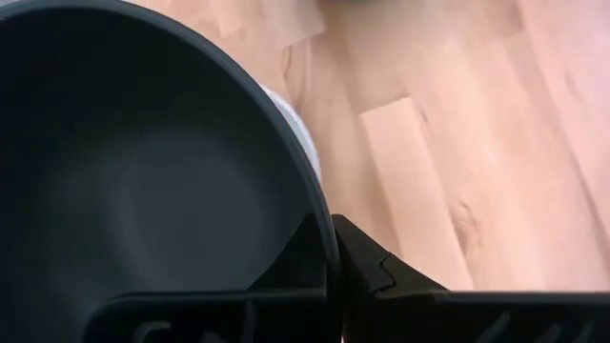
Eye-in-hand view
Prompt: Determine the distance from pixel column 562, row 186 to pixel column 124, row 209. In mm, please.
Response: roughly 279 millimeters

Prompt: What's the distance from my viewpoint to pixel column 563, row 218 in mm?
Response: Roughly 219 millimeters.

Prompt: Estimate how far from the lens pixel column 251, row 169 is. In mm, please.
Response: Its depth is about 121 millimeters.

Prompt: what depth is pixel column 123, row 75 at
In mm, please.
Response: Around 112 millimeters.

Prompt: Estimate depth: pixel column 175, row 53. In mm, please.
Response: Maybe 101 millimeters.

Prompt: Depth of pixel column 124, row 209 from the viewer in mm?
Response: Pixel column 124, row 209 sits about 137 millimeters away.

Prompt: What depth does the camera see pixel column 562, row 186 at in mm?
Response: Looks like 220 millimeters.

